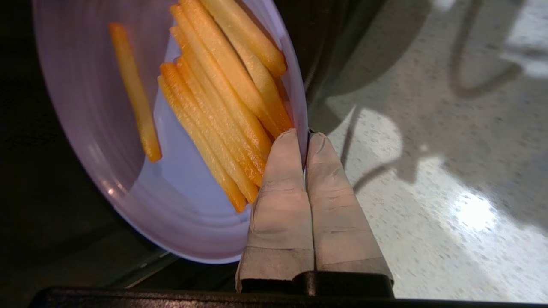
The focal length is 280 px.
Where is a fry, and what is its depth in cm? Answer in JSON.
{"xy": [118, 34], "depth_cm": 18.2}
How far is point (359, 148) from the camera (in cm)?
23.4
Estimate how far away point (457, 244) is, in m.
0.20
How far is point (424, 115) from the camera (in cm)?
19.3
